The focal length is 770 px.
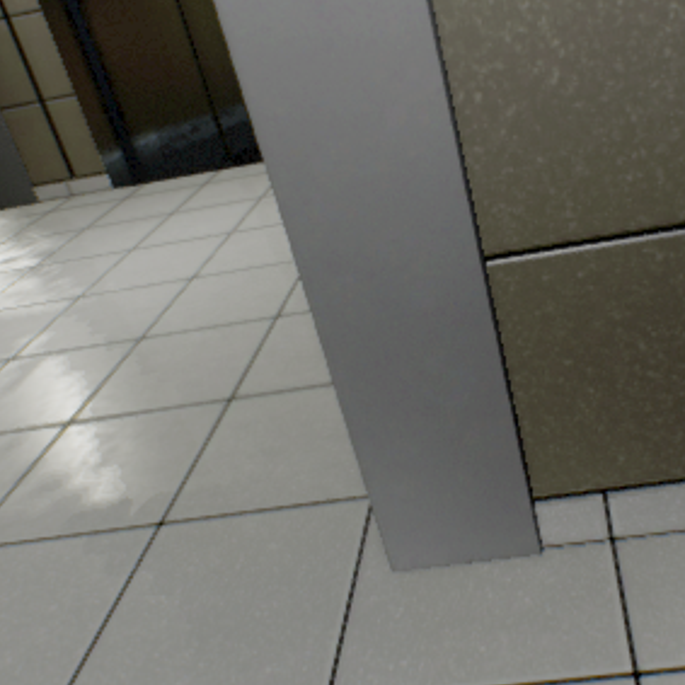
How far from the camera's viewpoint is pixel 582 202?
1.14 meters

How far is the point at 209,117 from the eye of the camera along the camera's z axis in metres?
4.96

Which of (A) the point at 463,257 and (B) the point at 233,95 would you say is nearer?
(A) the point at 463,257

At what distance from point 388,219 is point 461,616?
0.72 meters

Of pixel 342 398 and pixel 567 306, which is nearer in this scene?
pixel 567 306

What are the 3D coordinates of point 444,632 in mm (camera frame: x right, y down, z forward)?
(187, 497, 1391)

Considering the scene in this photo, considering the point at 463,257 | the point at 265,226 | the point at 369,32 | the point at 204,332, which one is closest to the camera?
the point at 369,32

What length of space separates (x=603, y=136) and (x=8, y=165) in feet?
16.0

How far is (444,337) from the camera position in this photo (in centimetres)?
128

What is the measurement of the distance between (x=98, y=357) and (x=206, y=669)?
1580mm

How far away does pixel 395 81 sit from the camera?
1080mm

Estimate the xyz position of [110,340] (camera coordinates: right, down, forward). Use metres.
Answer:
(-0.80, -0.03, 2.97)

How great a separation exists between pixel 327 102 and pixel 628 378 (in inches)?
26.7

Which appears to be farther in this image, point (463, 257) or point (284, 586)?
point (284, 586)

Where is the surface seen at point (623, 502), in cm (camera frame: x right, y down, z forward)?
(52, 29, 139)

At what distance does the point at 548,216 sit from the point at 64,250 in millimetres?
3468

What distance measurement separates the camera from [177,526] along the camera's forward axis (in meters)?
1.89

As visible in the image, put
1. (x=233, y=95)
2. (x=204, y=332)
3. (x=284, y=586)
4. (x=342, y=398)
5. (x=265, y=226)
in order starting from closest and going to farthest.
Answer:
(x=342, y=398) → (x=284, y=586) → (x=204, y=332) → (x=265, y=226) → (x=233, y=95)

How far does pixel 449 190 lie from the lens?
1.15m

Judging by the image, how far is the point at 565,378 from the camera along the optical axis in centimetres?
131

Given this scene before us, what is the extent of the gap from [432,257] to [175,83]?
4134 millimetres

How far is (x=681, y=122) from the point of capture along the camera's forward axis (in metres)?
1.05

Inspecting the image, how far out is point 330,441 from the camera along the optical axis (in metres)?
2.00
